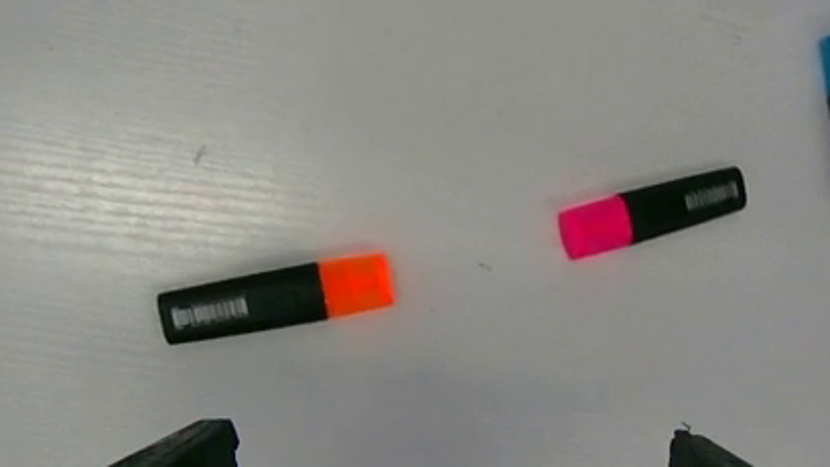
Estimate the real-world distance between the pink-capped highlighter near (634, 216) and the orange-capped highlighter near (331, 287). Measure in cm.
About 16 centimetres.

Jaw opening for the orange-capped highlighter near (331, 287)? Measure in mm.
About 26 millimetres.

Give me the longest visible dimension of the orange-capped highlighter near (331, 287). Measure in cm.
About 10 centimetres.

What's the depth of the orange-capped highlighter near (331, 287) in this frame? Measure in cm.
About 37 centimetres.

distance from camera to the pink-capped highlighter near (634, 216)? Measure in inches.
About 16 inches.

